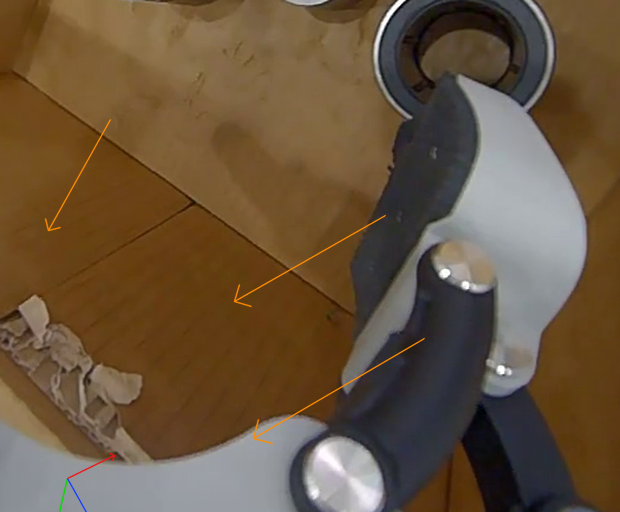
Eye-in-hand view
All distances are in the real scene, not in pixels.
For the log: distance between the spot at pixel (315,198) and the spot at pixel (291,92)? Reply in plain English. I'd say 5.2 cm.
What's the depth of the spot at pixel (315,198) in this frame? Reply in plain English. Roughly 28.1 cm.
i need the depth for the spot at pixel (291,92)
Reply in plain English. That's 26.7 cm.
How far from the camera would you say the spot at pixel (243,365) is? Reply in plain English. I'd say 22.1 cm.
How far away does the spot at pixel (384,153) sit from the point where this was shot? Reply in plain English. Roughly 26.6 cm.
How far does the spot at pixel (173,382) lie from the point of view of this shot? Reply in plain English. About 19.4 cm from the camera.
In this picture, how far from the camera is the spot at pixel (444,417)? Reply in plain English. Maybe 7.4 cm.
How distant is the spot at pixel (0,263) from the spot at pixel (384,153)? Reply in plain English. The distance is about 16.9 cm.
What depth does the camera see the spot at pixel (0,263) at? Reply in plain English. I'd estimate 18.4 cm.
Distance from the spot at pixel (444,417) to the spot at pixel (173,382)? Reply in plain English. They're about 13.6 cm apart.
